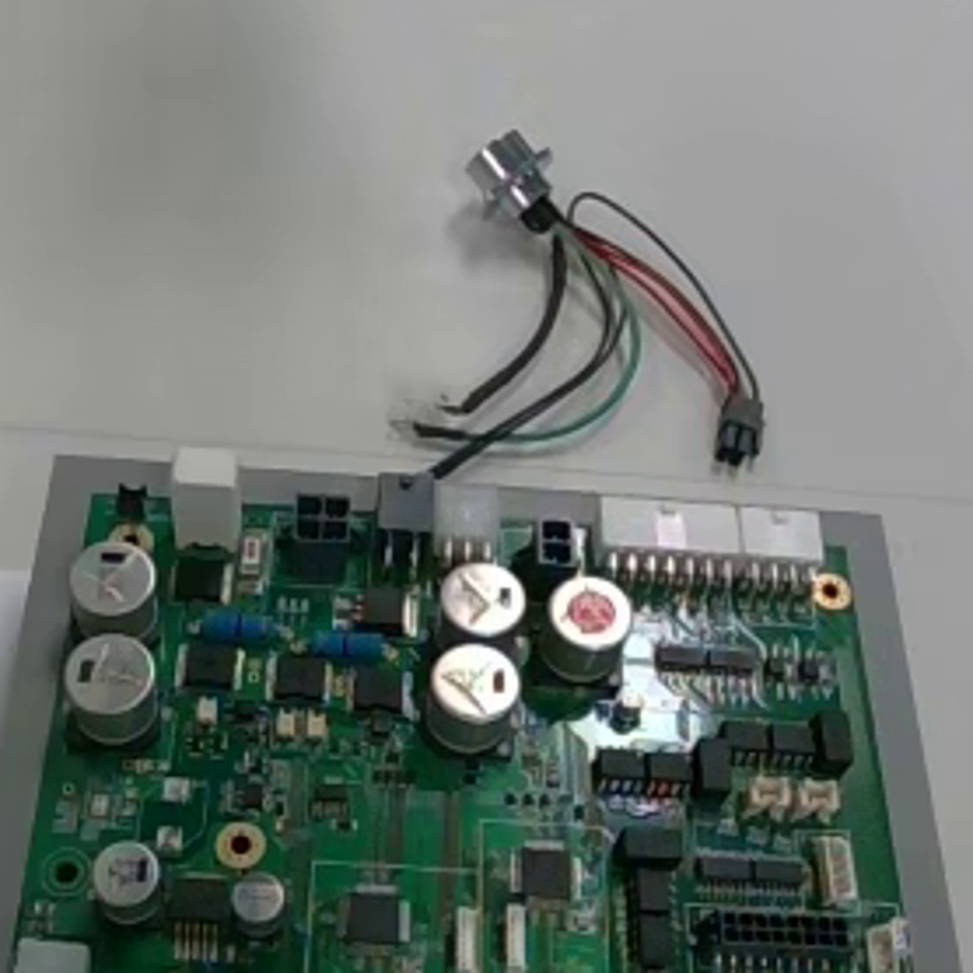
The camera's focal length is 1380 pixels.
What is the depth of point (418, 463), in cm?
50.0
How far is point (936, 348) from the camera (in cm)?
55.7
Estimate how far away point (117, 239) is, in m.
0.554
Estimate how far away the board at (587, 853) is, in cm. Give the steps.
True span: about 17.0 cm
Edge pixels: (36, 815), (899, 876)
Apparent span = sqrt((899 - 36)^2 + (876 - 815)^2) = 865 px
Depth = focal length * true span / apparent span = 1380 * 17.0 / 865 = 27.1 cm
